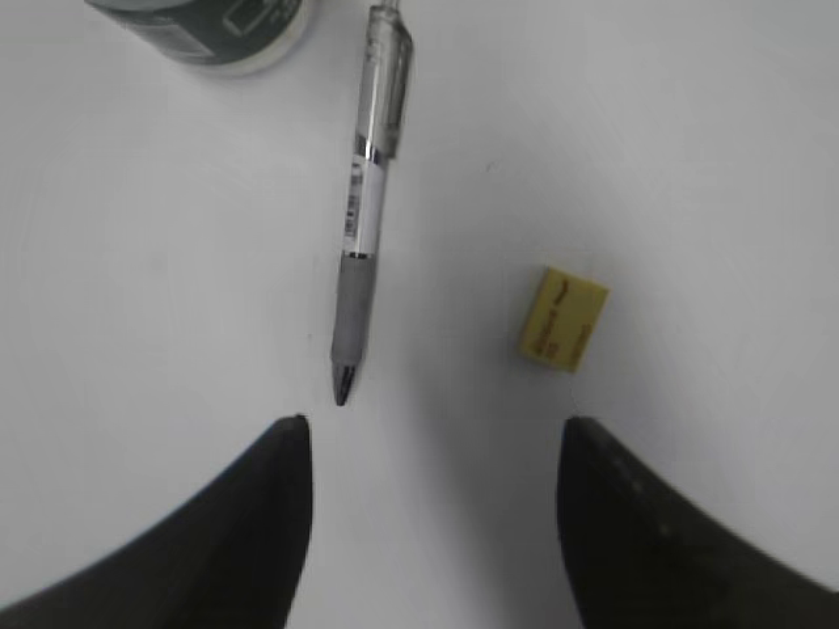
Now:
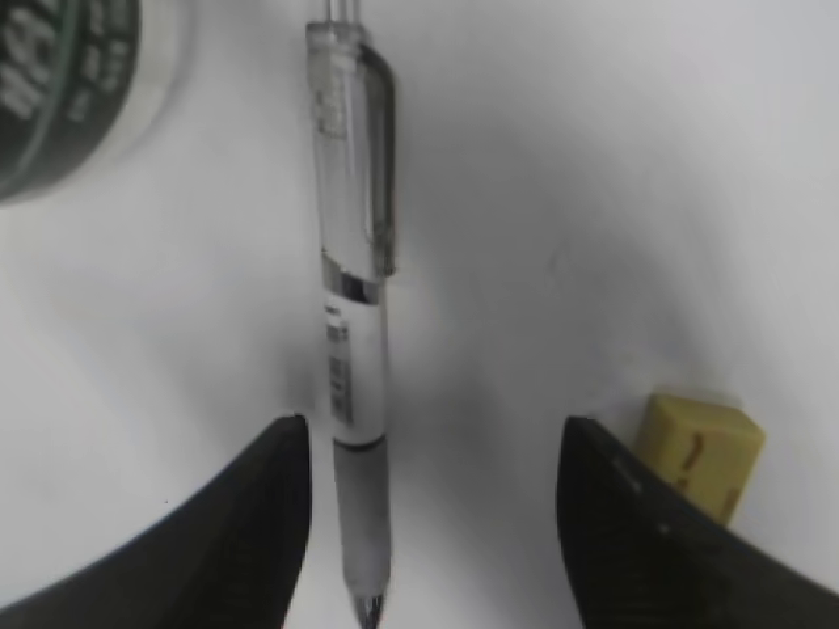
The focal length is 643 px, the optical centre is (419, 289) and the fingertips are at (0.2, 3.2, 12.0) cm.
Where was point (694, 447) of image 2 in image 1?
[562, 289]
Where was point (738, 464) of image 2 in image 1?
[591, 307]
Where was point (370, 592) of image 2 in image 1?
[346, 362]
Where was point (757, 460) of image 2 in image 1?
[603, 306]
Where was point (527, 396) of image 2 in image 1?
[468, 249]
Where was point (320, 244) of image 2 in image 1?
[356, 126]
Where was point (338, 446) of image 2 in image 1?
[345, 254]
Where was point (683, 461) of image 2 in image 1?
[555, 298]
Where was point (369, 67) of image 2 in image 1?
[399, 33]
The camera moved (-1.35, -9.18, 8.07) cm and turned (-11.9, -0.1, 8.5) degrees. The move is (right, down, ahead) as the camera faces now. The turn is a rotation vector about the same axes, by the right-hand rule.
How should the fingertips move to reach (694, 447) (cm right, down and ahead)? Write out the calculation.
In image 1: (562, 289)
Lens distortion: small
With the camera's turn undone = (562, 289) rotated by (11.9, 0.1, -8.5) degrees = (555, 132)
Disparity in y = 132 - 447 = -315 px
Pixels from centre = 132 - 289 = -157 px
Depth = (focal length * move down - pixels from centre * move ahead) / disparity = (643 * (-9.18) - (-157) * 8.07) / (-315) = (-5902.74 - (-1266.99)) / (-315) = -4635.75 / (-315) = 14.7 cm
Right of the camera = (x - centre x) * depth / focal length = (694 - 419) * 14.7 / 643 = 6.3 cm
Down from the camera = (y - centre y) * depth / focal length = (447 - 289) * 14.7 / 643 = 3.6 cm
From the fingertips = (right, down, depth) - fingertips = (6.3, 3.6, 14.7) - (0.2, 3.2, 12.0) = (6.1, 0.4, 2.7) cm
Would the fingertips close on that exact spot? no
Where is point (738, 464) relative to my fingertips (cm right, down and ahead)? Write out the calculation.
In image 1: (591, 307)
Lens distortion: small
With the camera's turn undone = (591, 307) rotated by (11.9, 0.1, -8.5) degrees = (586, 146)
Disparity in y = 146 - 464 = -318 px
Pixels from centre = 146 - 289 = -143 px
Depth = (focal length * move down - pixels from centre * move ahead) / disparity = (643 * (-9.18) - (-143) * 8.07) / (-318) = (-5902.74 - (-1154.01)) / (-318) = -4748.73 / (-318) = 14.9 cm
Right of the camera = (x - centre x) * depth / focal length = (738 - 419) * 14.9 / 643 = 7.4 cm
Down from the camera = (y - centre y) * depth / focal length = (464 - 289) * 14.9 / 643 = 4.1 cm
From the fingertips = (right, down, depth) - fingertips = (7.4, 4.1, 14.9) - (0.2, 3.2, 12.0) = (7.2, 0.9, 2.9) cm
Would the fingertips close on that exact spot? no
